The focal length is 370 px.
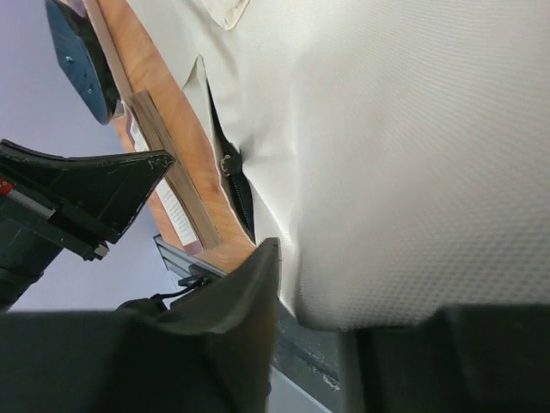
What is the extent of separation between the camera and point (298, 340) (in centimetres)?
36.3

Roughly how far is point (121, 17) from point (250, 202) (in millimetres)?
308

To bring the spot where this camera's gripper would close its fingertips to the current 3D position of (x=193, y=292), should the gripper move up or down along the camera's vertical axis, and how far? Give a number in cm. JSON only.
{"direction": "down", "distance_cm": 9.8}

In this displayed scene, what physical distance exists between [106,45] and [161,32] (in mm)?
227

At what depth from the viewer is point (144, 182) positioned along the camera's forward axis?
319mm

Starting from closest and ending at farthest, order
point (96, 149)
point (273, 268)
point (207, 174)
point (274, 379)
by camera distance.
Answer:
1. point (273, 268)
2. point (207, 174)
3. point (274, 379)
4. point (96, 149)

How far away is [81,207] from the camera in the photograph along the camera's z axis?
290mm

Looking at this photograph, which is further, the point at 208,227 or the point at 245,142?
the point at 208,227

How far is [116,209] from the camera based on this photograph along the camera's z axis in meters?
0.306

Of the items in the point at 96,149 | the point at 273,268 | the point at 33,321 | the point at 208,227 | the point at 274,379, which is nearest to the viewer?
the point at 33,321

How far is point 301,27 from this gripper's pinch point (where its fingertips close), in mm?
107

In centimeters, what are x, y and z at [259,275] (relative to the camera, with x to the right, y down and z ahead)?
(-0.4, 1.9, 10.3)

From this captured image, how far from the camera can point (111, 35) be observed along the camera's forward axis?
457mm

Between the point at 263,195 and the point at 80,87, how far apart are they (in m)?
0.485

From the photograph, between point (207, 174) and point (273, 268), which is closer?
point (273, 268)

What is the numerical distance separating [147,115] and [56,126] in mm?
304

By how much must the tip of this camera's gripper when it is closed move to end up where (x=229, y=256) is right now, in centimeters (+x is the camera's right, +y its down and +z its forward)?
(-5.9, 4.2, 28.9)

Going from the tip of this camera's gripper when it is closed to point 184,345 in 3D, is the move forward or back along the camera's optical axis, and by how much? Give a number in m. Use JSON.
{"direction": "back", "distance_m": 0.103}

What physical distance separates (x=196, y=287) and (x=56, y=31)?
39.4 centimetres

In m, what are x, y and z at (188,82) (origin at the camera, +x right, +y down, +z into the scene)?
(-0.063, -0.092, 0.278)

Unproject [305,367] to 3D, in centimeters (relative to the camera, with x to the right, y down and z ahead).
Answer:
(3.2, 16.3, 37.2)

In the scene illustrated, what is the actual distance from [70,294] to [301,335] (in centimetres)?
50.9

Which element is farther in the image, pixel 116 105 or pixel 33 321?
pixel 116 105

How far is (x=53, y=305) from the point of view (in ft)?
2.209

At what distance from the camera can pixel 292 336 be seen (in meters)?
0.373

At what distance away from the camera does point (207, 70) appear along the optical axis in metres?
0.240

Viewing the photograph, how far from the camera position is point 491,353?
0.030 metres
